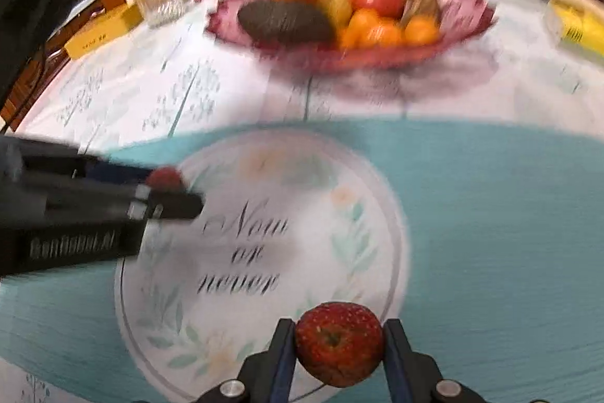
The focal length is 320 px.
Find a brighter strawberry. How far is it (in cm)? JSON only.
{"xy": [338, 336], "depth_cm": 10.4}
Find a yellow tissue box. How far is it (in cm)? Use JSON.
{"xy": [124, 18], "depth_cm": 38.8}
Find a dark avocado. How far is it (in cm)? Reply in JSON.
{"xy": [286, 23], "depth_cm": 19.7}
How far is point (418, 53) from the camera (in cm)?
18.4
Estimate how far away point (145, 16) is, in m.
0.37
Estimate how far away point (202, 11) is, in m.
0.40
